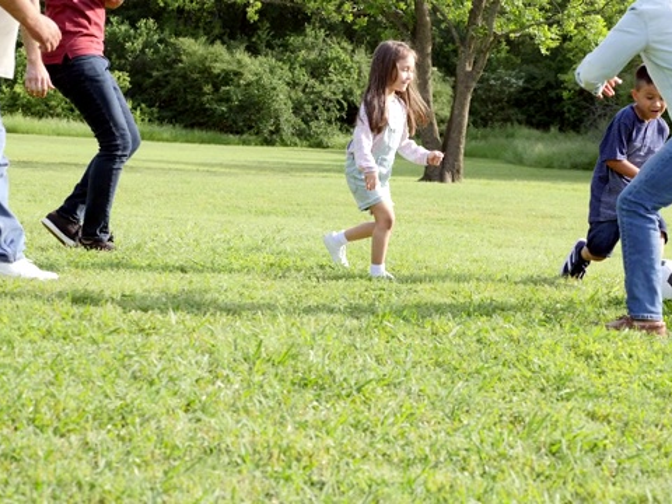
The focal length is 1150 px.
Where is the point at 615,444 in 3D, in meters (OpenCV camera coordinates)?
(0.93, 0.64, 3.78)

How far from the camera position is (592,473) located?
11.5ft

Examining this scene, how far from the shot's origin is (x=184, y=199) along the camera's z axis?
51.1 ft

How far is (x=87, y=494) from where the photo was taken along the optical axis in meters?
3.09

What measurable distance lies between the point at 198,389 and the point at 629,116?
4288mm

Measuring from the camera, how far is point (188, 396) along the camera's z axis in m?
3.91

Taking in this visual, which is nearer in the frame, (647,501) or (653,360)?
(647,501)

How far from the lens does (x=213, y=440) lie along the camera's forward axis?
3542mm

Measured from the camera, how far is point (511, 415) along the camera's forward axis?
4027 millimetres

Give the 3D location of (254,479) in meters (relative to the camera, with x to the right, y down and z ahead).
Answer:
(-0.23, 0.65, 3.30)

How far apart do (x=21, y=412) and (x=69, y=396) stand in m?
0.20

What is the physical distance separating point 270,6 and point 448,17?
3139 cm

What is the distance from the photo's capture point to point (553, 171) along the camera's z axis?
35.2m

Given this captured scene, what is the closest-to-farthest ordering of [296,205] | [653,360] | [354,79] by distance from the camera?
[653,360] < [296,205] < [354,79]

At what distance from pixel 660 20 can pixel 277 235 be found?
16.4 feet

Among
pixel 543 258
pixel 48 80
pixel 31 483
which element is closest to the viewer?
pixel 31 483

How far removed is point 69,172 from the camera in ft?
67.5

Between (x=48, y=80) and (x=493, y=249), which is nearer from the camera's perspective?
(x=48, y=80)

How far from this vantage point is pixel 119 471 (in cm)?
326

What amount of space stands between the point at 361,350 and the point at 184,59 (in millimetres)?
46155

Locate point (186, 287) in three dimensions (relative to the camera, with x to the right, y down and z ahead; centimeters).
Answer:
(-79, 19, 611)

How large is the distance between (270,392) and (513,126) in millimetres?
49933

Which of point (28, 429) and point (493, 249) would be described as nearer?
point (28, 429)
